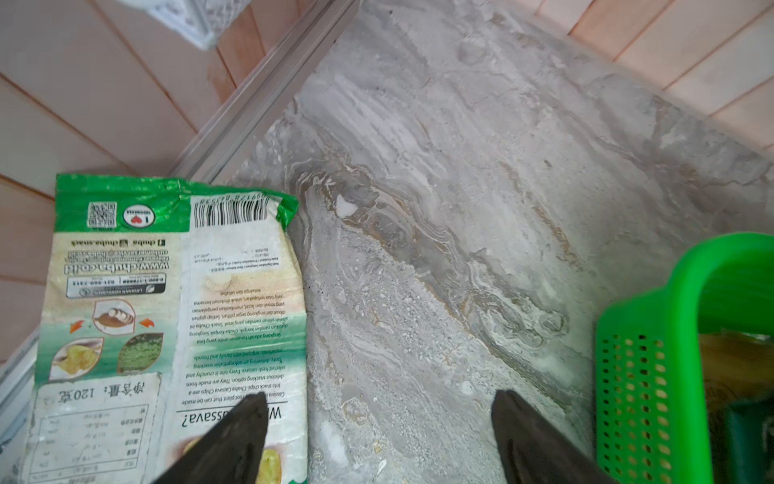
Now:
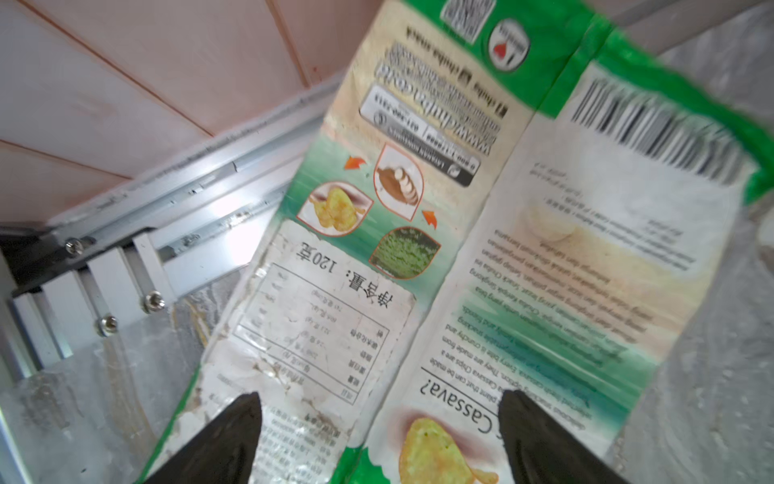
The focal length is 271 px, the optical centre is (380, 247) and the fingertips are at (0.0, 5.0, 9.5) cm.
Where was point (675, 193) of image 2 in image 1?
[254, 233]
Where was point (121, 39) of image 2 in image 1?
out of view
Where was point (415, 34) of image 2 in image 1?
[78, 242]
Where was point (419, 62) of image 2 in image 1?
[90, 252]
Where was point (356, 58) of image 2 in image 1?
[49, 272]
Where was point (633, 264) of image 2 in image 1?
[263, 275]
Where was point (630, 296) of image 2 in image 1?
[271, 290]
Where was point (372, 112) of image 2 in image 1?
[76, 292]
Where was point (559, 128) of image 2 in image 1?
[192, 234]
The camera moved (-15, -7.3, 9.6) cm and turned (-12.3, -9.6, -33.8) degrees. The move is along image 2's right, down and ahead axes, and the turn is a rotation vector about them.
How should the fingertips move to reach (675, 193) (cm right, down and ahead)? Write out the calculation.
Same point in image 1: (254, 233)
Lens distortion: small
Corrected for the turn = (254, 233) rotated by (12.3, 9.6, 33.8) degrees = (343, 122)
Parallax in x = 343 - 675 = -332 px
Pixels from centre = 343 - 380 = -37 px
Depth = (focal length · move right - pixels from centre · move ahead) / parallax = (271 · (-15) - (-37) · 9.6) / (-332) = (-4065 - (-355.2)) / (-332) = -3709.8 / (-332) = 11.2 cm
Right of the camera = (x - centre x) · depth / focal length = (675 - 380) · 11.2 / 271 = 12.2 cm
Down from the camera = (y - centre y) · depth / focal length = (193 - 247) · 11.2 / 271 = -2.2 cm
Offset = (right, down, depth) - fingertips = (12.2, -2.2, 11.2) - (0.0, 5.0, 9.5) = (12.2, -7.2, 1.7) cm
Would closing now pinch that exact spot? no
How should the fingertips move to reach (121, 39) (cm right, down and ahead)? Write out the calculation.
Same point in image 1: out of view, so can't triangulate
Depth by eye ≈ 11.0 cm
Right of the camera ≈ -10.5 cm
Down from the camera ≈ -7.9 cm
Offset = (right, down, depth) - fingertips = (-10.5, -7.9, 11.0) - (0.0, 5.0, 9.5) = (-10.5, -12.9, 1.5) cm
Would closing now pinch that exact spot? no
